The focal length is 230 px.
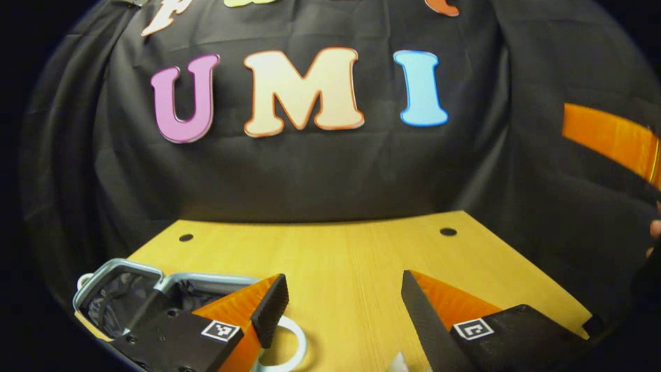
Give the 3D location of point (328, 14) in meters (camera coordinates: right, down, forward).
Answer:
(-0.019, -0.628, 0.520)

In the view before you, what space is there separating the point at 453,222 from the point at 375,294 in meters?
0.395

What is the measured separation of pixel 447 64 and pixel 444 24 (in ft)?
0.695

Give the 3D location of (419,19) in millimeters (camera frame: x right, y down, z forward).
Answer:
(301, -664, 530)

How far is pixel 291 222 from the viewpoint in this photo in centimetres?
72.8

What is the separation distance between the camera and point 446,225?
60.6 cm

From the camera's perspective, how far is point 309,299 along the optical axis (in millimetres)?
380

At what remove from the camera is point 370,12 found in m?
0.521

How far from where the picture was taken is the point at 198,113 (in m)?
0.580

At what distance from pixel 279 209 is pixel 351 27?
71.4cm

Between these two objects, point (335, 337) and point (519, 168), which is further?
point (519, 168)

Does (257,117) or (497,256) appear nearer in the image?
(497,256)

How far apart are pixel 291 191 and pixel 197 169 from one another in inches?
13.26

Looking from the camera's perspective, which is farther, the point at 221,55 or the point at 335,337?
the point at 221,55

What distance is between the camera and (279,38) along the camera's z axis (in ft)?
1.771

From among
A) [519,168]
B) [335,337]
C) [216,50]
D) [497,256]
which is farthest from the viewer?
[519,168]

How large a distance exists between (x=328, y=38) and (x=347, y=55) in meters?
0.095

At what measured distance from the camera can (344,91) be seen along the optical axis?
602 millimetres

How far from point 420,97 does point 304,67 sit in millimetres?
375

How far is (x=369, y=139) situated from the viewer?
0.650 m

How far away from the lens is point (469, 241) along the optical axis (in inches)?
19.69

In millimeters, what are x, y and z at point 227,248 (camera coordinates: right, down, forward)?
(-294, 201, 565)

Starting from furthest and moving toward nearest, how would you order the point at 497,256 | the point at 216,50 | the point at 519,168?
the point at 519,168 > the point at 216,50 > the point at 497,256
